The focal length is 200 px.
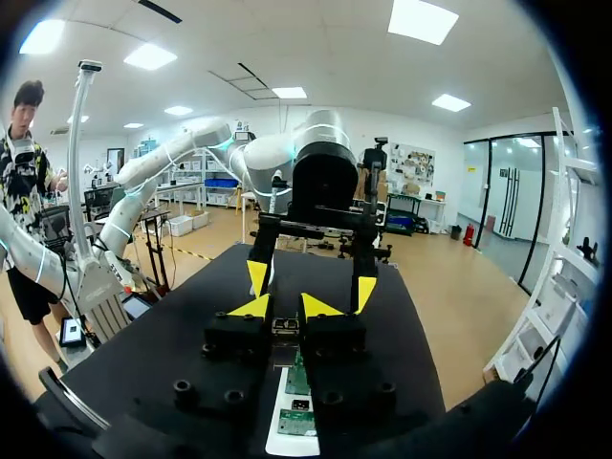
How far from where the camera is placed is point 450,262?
2.364 metres

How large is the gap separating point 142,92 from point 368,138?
4.998 m

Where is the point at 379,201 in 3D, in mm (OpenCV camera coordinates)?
(1666, -410, 3638)

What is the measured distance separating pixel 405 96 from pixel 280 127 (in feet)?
9.517

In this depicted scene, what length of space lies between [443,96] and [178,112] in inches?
236.22

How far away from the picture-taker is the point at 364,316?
18.04 inches

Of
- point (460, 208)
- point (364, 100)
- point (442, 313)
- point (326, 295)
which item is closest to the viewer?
point (326, 295)

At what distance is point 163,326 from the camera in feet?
1.141

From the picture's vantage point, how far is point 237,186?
4530mm

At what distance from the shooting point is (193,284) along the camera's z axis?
0.532 metres

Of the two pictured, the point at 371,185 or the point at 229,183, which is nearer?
the point at 371,185

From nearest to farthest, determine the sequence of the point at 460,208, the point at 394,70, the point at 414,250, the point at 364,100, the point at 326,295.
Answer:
the point at 326,295
the point at 394,70
the point at 414,250
the point at 364,100
the point at 460,208

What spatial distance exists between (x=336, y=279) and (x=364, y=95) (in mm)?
3898

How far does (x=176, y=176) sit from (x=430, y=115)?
21.921 ft

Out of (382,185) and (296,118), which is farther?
(296,118)

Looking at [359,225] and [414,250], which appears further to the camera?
[414,250]

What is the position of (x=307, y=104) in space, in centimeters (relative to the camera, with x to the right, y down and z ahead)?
(34.5, -274.4, 413.1)

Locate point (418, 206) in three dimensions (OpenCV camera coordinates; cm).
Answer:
(277.5, -36.4, 384.1)

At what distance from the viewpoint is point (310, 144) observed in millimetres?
199

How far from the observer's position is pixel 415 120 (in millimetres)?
3618

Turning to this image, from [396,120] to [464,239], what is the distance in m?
3.079

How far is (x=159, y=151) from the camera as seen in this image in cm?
58.8

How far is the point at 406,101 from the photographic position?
299.4 centimetres
